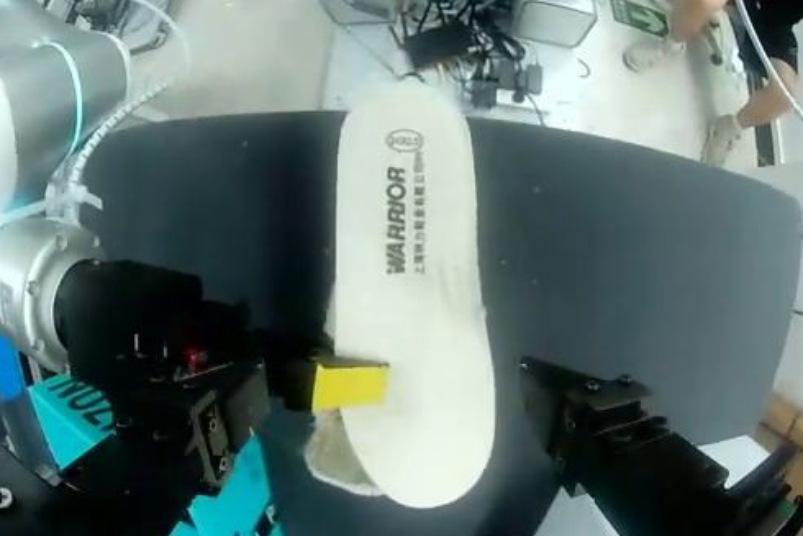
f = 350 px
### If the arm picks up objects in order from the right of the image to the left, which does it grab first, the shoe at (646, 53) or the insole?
The shoe.

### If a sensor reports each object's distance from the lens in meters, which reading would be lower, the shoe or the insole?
The insole.

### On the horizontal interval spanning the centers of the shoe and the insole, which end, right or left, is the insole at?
Left.

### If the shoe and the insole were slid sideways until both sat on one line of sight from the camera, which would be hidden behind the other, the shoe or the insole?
The shoe.

